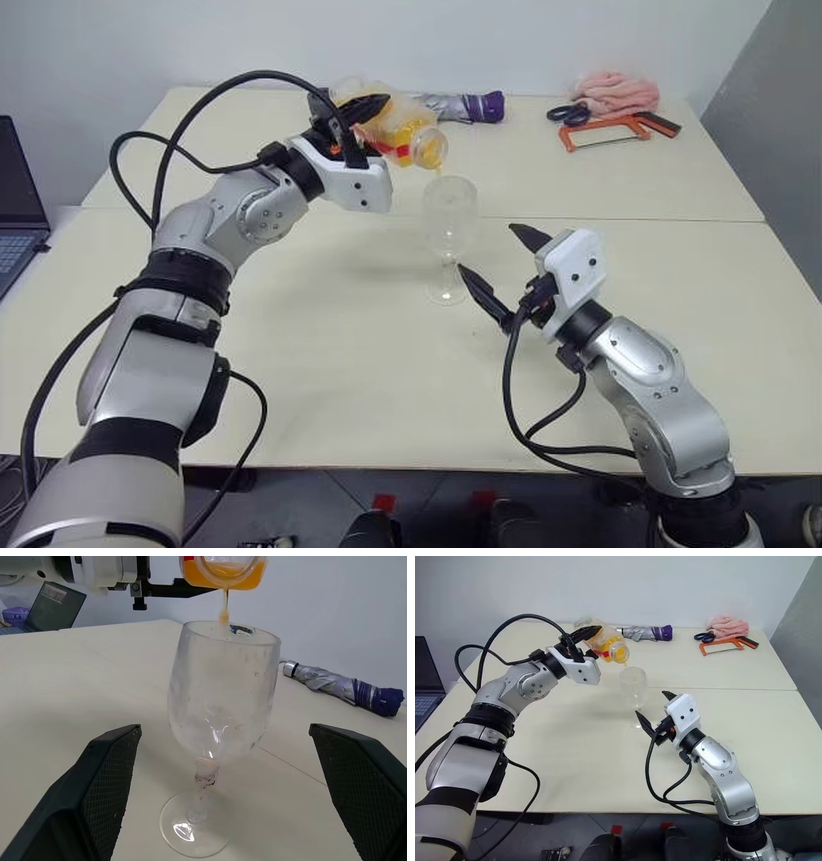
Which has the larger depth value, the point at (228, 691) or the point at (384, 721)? the point at (384, 721)
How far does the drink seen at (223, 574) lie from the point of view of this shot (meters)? 0.154 m
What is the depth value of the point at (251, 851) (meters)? 0.220 m
